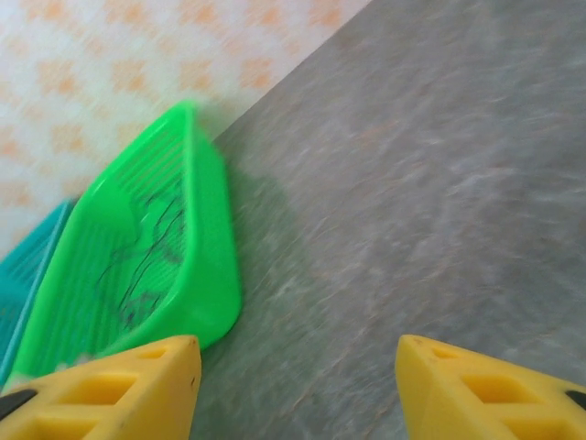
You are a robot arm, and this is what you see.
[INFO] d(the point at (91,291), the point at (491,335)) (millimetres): 459
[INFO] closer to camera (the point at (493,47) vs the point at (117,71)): point at (493,47)
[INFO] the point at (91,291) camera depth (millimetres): 462
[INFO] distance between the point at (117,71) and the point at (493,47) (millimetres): 484
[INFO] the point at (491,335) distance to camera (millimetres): 210
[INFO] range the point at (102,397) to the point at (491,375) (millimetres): 78
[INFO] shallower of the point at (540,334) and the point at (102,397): point at (102,397)
